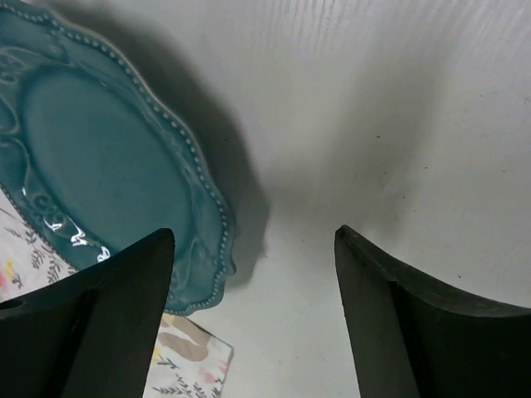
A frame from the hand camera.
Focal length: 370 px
<question>Teleop check — nudging the hand 0.1 metres forward, would it still be short of the plate @ (94, 160)?</question>
<answer>No</answer>
<question>how far is the plate @ (94, 160) off the gripper centerline, left or right, in m?</question>
<answer>left by 0.100</answer>
